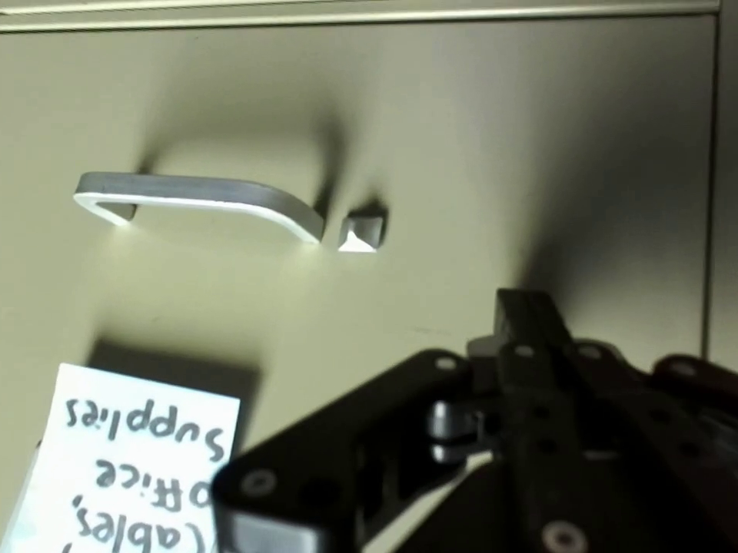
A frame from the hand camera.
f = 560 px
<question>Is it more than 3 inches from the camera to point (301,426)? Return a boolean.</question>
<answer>True</answer>
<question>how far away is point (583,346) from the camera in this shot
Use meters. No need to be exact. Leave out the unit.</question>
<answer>0.13</answer>
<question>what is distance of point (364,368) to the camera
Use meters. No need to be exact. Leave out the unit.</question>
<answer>0.32</answer>
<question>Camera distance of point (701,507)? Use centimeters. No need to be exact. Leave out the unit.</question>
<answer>7</answer>
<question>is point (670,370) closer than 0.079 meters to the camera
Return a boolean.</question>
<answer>False</answer>
